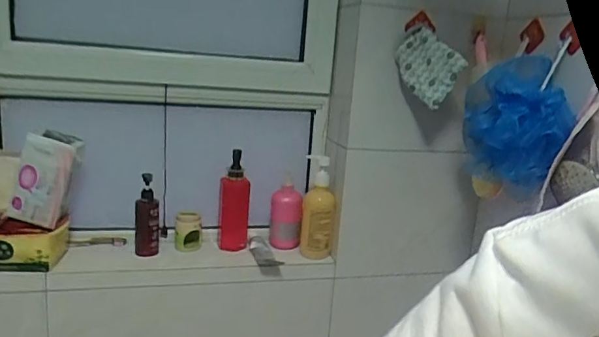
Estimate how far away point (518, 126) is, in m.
0.798
